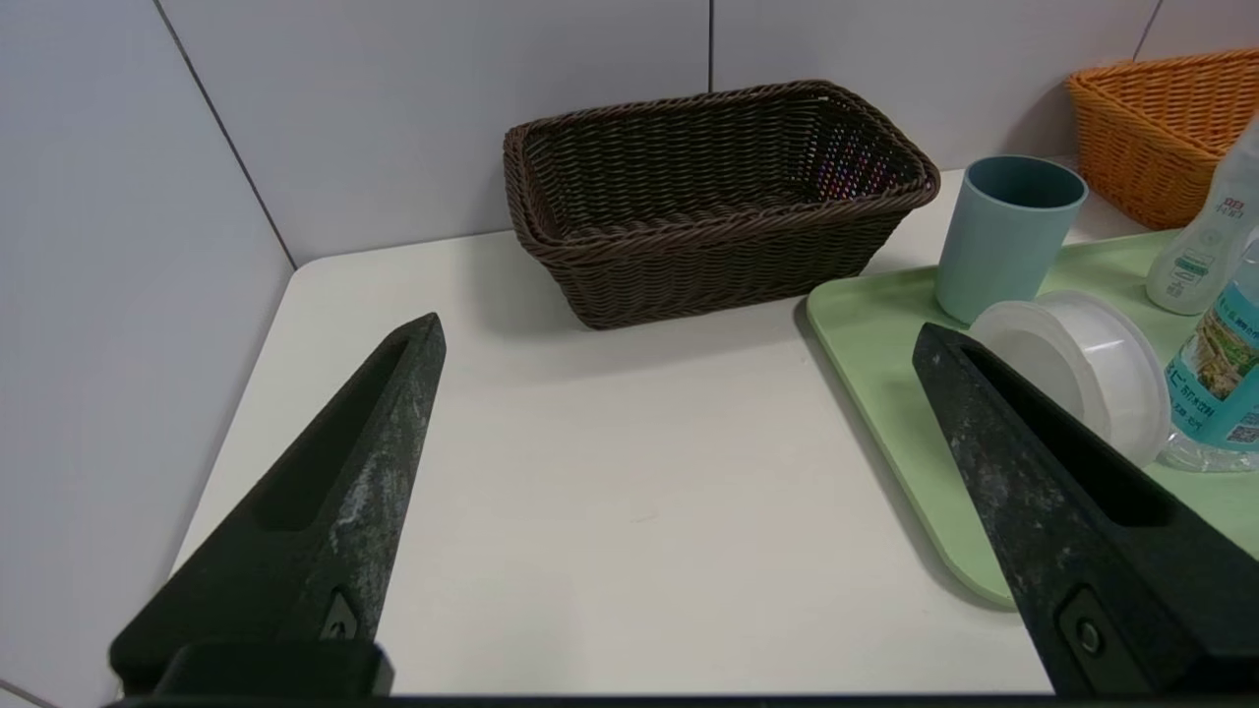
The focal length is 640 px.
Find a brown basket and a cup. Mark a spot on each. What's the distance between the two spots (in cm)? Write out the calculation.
Brown basket: pixel (701, 203), depth ≈ 58.8 cm
Cup: pixel (1011, 257), depth ≈ 40.8 cm
Offset across the image ≈ 19.7 cm
Depth offset = 58.8 − 40.8 = 18.0 cm
Straight-line distance = √(offset across the image² + depth offset²) = √(19.7² + 18.0²) = 26.7 cm
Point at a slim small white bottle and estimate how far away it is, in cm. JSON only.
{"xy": [1191, 268], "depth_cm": 43.3}
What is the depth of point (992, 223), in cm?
39.9
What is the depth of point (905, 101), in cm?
57.8
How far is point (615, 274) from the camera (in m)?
0.43
